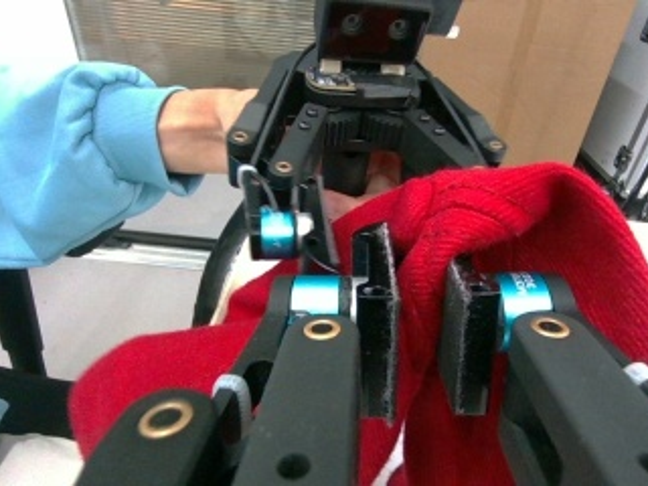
From the look of it, point (65, 306) is 1.40 m from the camera.
Measured from the camera, the closer of point (426, 203) and point (140, 294) is point (426, 203).
Measured from the camera, the closer of point (503, 84) and point (258, 51) is point (503, 84).
